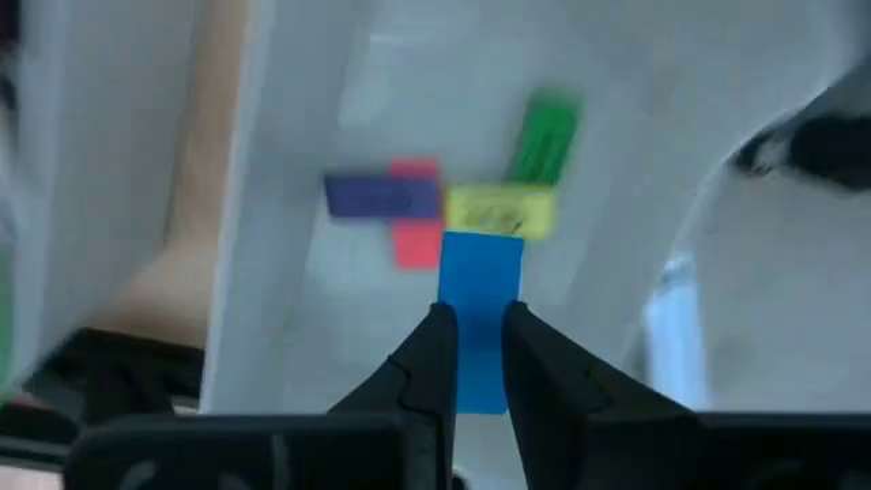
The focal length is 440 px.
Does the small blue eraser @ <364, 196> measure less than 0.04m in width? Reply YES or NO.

YES

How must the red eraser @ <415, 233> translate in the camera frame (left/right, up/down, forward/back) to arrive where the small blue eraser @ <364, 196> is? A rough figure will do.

left by 0.02m, up by 0.02m, back by 0.01m

